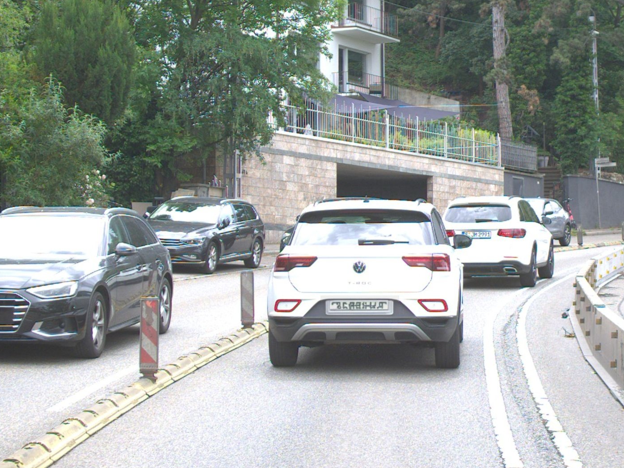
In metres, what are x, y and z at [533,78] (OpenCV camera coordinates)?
(9.58, -6.68, 65.88)

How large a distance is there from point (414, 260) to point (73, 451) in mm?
4673

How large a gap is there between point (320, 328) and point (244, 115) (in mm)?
26640

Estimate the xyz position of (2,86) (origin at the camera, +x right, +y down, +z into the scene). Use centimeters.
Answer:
(-505, -239, 2511)

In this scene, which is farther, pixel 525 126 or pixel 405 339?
pixel 525 126

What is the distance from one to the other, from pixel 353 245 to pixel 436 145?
46.6 meters

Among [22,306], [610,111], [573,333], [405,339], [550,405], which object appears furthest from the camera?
[610,111]

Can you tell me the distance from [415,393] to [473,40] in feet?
201

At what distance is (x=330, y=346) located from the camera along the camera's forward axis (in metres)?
13.2

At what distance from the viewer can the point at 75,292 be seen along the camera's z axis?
48.4 feet

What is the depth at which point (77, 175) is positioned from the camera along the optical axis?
30.3 m

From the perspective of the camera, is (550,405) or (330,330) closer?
(550,405)

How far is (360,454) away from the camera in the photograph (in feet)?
31.2

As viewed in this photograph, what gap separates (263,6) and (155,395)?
2983 cm

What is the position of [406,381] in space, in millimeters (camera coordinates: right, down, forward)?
(830, 1285, 13403)

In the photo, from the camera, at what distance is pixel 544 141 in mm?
65801

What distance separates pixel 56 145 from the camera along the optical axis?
99.4ft

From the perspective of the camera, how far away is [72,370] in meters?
14.1

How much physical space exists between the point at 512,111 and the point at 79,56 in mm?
35219

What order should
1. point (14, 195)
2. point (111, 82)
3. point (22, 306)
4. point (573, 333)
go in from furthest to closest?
point (111, 82)
point (14, 195)
point (573, 333)
point (22, 306)

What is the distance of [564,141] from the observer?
7079 cm

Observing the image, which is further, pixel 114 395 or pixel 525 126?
pixel 525 126

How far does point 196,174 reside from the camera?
133 feet
